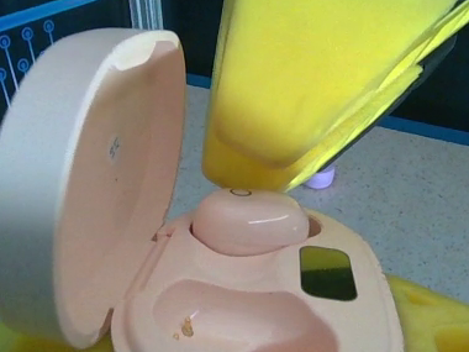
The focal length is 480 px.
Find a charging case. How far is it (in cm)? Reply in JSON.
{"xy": [222, 339], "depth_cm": 6.4}
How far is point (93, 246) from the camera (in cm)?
6.5
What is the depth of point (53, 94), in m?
0.056
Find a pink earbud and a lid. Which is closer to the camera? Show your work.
Pink earbud: pixel (236, 221), depth: about 7.8 cm
Lid: pixel (83, 172), depth: about 5.7 cm
Depths: 5.7 < 7.8
Closer: lid
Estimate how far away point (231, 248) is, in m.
0.077
